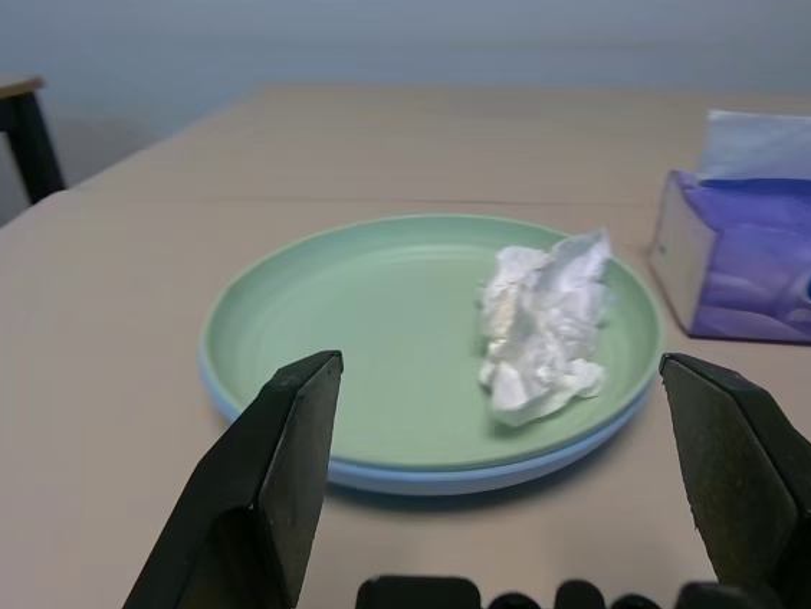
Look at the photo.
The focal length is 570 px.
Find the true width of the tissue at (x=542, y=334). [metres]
about 0.047 metres
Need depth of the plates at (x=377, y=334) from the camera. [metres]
about 0.256 metres
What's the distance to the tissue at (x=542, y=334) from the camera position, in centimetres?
about 19.5 centimetres
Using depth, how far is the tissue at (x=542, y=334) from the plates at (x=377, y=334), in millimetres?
about 89 millimetres
